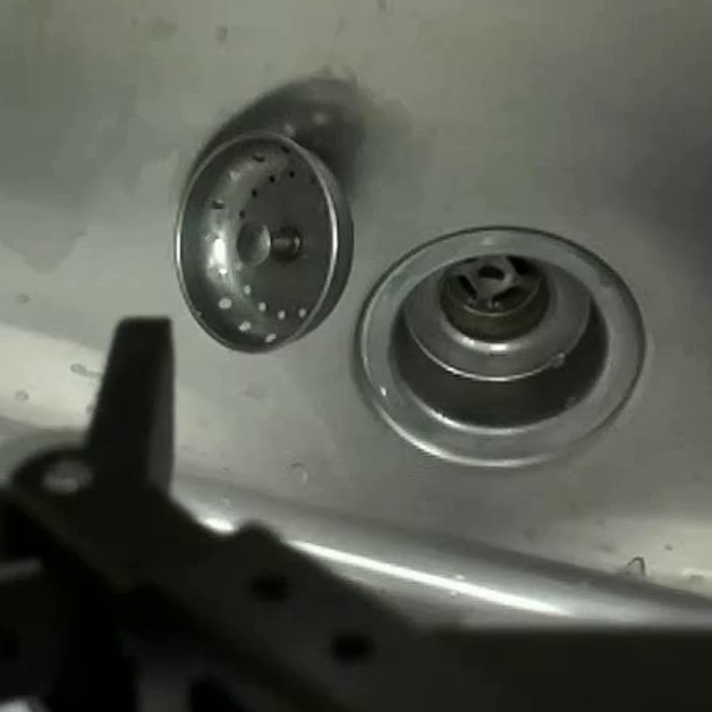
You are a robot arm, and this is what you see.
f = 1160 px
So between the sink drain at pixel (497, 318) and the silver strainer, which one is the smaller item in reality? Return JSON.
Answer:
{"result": "silver strainer"}
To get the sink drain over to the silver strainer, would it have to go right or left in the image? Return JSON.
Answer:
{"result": "left"}
